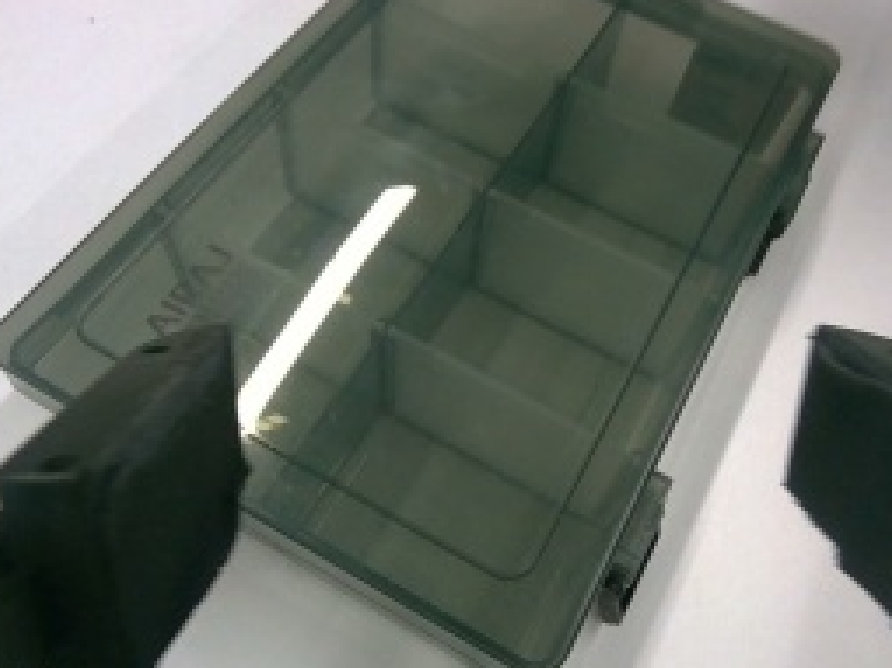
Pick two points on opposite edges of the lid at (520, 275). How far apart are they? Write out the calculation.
Actual size ~ 13.4 cm
Edges: (228, 101), (691, 377)
Size in the image = sqrt((691 - 228)**2 + (377 - 101)**2) = 539 px
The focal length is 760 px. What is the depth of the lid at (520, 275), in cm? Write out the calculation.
Depth = focal length * actual size / size in the image = 760 * 13.4 / 539 = 18.9 cm
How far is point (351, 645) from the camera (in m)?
0.180
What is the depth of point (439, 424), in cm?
19.4
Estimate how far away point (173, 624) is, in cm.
8.0
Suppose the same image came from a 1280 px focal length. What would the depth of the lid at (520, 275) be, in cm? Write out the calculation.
Depth = focal length * actual size / size in the image = 1280 * 13.4 / 539 = 31.8 cm
